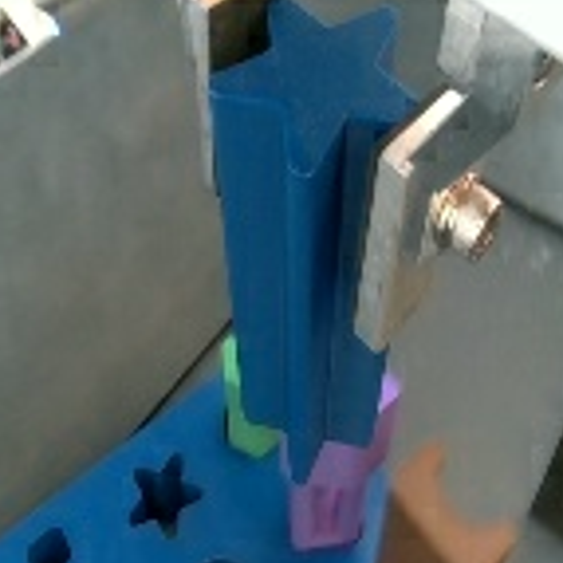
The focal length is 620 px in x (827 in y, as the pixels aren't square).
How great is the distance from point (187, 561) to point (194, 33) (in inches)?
10.56

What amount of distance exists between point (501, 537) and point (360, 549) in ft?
0.396

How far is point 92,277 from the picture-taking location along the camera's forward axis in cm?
44.3

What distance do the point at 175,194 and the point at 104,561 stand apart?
22.5 centimetres

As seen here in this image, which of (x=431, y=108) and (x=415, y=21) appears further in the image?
(x=415, y=21)

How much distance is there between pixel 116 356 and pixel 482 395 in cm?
27.8

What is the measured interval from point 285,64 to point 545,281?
1.537 ft

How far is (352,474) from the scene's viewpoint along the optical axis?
11.67 inches

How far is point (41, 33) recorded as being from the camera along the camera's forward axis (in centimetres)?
56.8

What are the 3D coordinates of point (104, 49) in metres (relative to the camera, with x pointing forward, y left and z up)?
(0.470, 0.133, 0.130)

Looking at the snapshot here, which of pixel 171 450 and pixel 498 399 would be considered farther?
pixel 498 399

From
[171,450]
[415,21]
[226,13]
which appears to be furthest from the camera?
[415,21]

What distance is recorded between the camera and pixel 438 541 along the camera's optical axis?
24.6 centimetres

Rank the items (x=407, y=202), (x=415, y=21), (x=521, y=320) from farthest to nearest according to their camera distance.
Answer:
(x=415, y=21), (x=521, y=320), (x=407, y=202)

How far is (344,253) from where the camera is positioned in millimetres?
142

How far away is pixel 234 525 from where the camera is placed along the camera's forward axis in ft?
1.181

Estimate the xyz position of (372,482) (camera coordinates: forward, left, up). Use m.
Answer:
(0.376, -0.056, -0.093)

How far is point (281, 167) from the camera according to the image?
130 millimetres

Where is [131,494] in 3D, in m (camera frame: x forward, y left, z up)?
(0.372, 0.093, -0.099)

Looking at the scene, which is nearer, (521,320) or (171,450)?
(171,450)

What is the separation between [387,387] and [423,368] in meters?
0.211

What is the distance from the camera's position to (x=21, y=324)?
40.9 centimetres

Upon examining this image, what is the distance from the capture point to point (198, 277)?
496 millimetres
